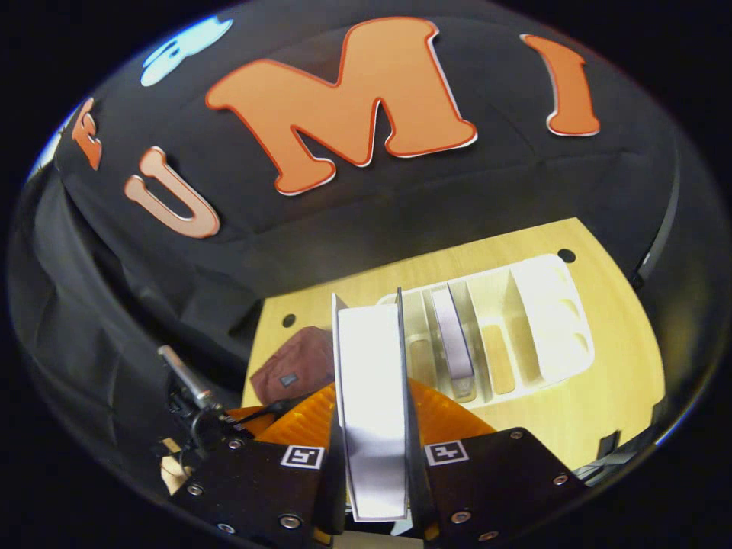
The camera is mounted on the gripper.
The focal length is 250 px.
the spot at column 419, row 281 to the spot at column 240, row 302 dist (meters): 0.650
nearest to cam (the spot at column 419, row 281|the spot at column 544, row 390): spot at column 544, row 390
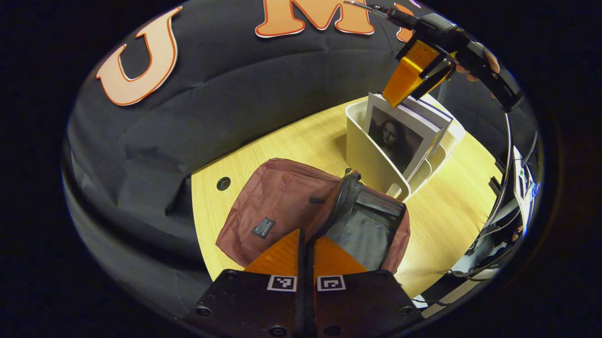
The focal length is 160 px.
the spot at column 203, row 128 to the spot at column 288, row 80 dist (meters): 0.281
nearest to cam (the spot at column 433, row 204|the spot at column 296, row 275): spot at column 296, row 275
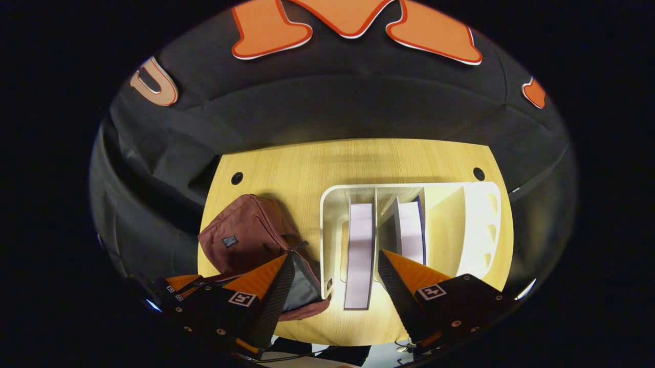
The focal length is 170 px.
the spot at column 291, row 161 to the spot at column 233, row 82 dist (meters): 0.349
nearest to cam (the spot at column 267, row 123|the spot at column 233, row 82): spot at column 233, row 82
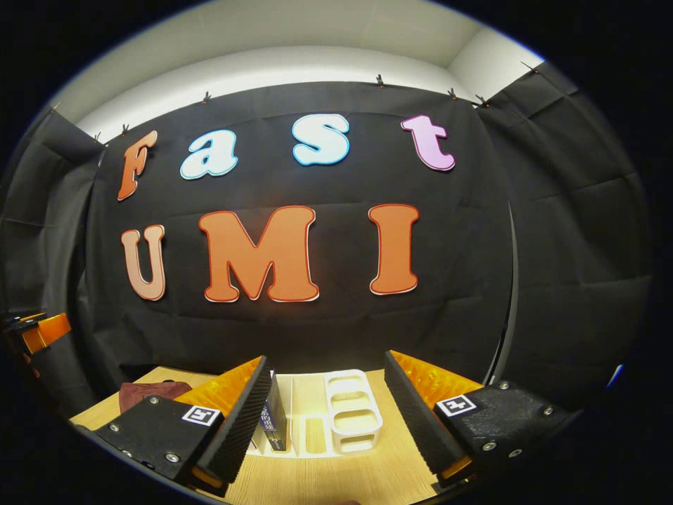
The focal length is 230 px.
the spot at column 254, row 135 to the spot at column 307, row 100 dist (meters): 0.252
